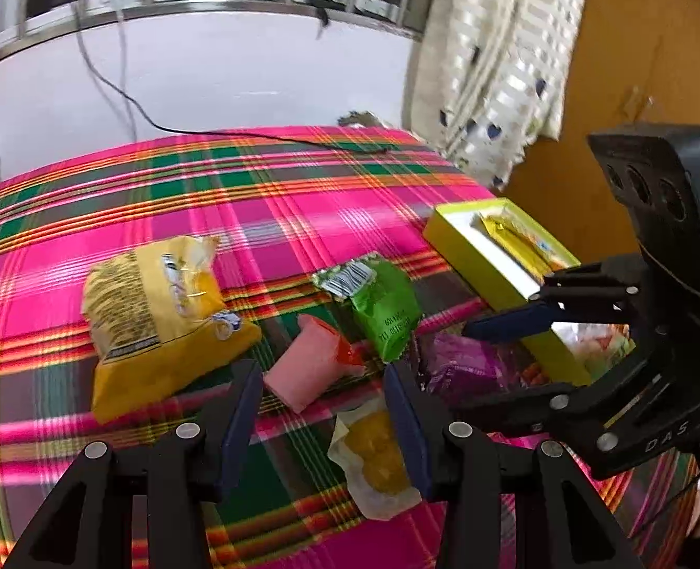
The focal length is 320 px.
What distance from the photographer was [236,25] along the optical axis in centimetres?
44.7

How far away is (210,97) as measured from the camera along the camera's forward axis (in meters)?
0.531

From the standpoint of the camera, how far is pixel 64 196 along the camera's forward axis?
24.3 cm

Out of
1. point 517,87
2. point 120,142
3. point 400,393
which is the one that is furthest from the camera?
point 517,87

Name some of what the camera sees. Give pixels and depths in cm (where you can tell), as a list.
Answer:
- yellow chip bag (155, 322): 13.2 cm
- pink jelly cup (312, 369): 15.6 cm
- yellow-green box (474, 254): 26.3 cm
- black cable (239, 133)
- green packet (383, 309): 19.2 cm
- curtain (495, 50): 59.0 cm

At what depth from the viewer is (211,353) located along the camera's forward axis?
155 millimetres

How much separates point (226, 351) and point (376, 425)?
9.0 centimetres

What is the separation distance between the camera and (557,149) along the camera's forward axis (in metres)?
0.814

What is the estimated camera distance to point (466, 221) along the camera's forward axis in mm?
339

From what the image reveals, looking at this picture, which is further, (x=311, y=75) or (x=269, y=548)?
(x=311, y=75)

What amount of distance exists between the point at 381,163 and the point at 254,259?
0.273 meters

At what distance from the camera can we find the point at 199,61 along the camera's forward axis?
46.5 cm

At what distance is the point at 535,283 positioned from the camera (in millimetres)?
304

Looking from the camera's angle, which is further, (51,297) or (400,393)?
(51,297)

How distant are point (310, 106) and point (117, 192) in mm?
521

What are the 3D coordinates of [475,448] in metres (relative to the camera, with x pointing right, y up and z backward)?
(0.032, -0.041, -0.070)

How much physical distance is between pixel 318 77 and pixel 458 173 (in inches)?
15.38

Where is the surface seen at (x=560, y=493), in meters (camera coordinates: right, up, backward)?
(0.050, -0.047, -0.050)
